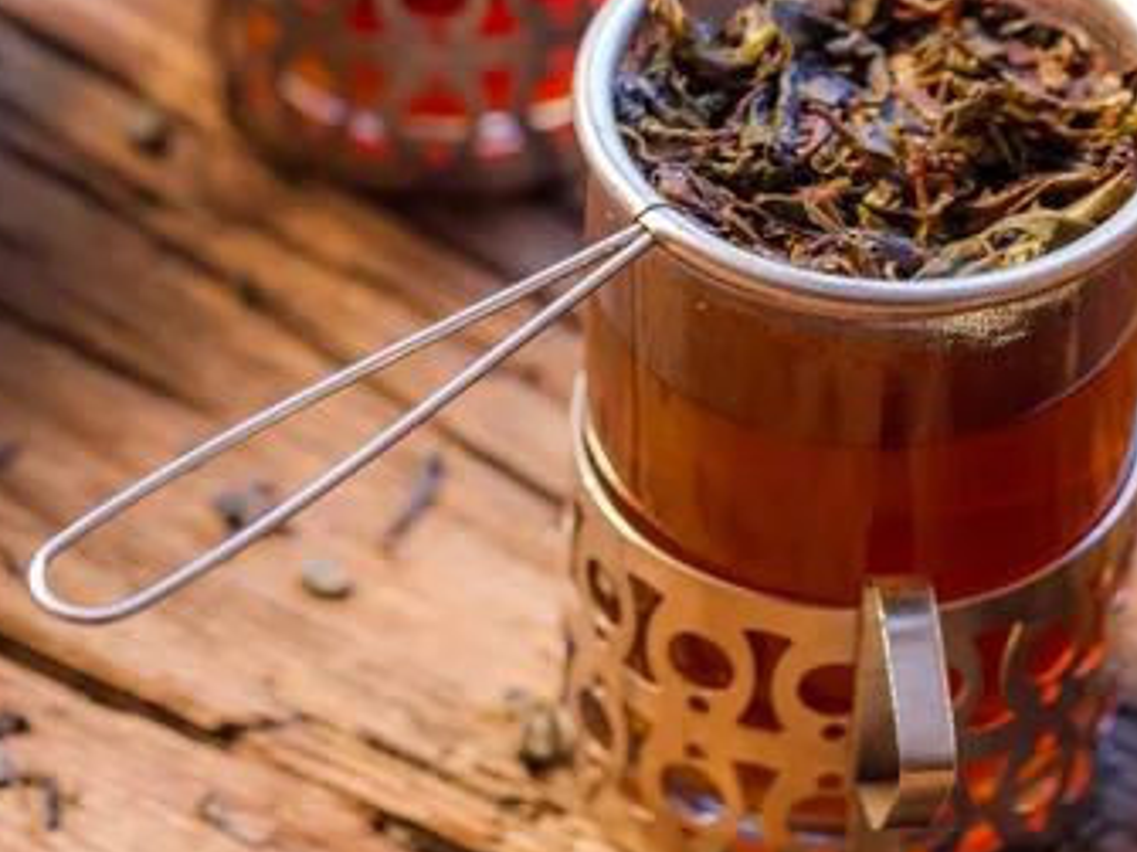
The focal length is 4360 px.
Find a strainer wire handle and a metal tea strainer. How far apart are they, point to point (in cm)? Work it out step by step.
Strainer wire handle: pixel (347, 466), depth: about 47.2 cm
Metal tea strainer: pixel (690, 242), depth: about 47.9 cm
Gap in the image plane: about 4.4 cm
Depth gap = 47.9 - 47.2 = 0.7 cm
Straight-line distance = sqrt(gap in the image plane^2 + depth gap^2) = sqrt(4.4^2 + 0.7^2) = 4.5 cm
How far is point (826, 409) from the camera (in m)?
0.486
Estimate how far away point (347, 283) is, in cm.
62.1
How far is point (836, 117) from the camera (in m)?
0.504
